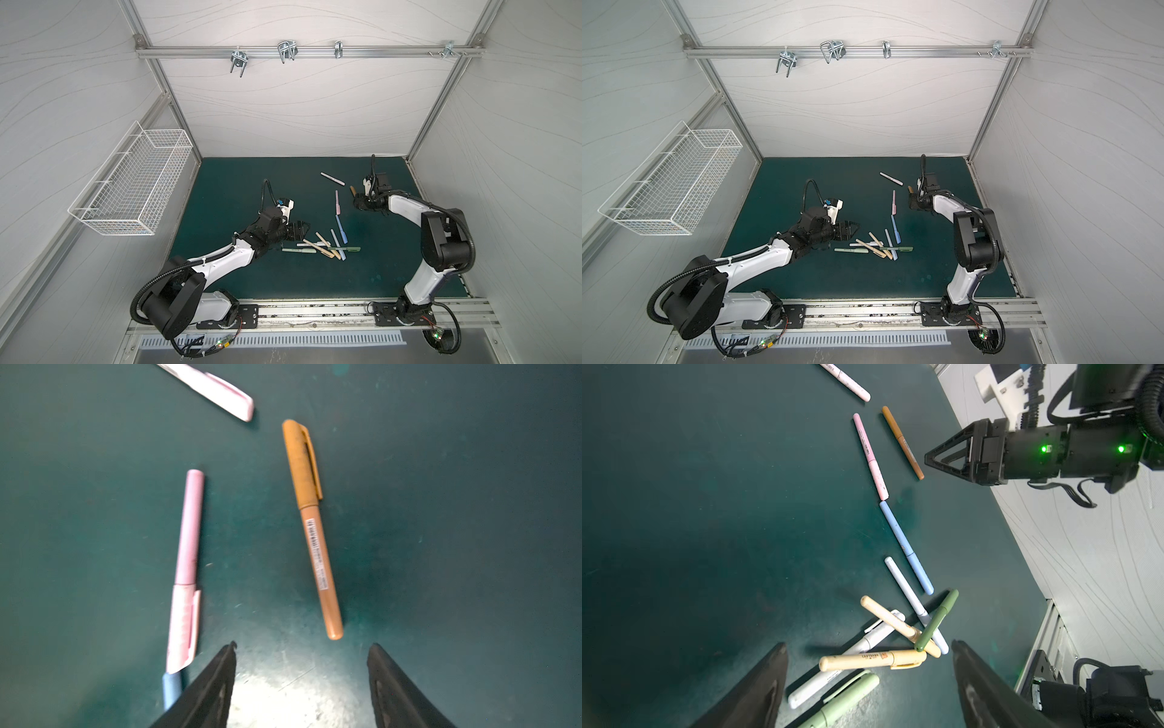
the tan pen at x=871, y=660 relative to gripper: Right by 0.004 m; down by 0.094 m; forward by 0.063 m.
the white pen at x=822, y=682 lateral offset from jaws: Left by 0.038 m.
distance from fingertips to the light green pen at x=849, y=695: 0.118 m.
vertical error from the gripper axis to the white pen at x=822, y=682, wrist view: Down by 0.090 m.
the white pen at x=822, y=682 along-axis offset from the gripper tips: 0.042 m.
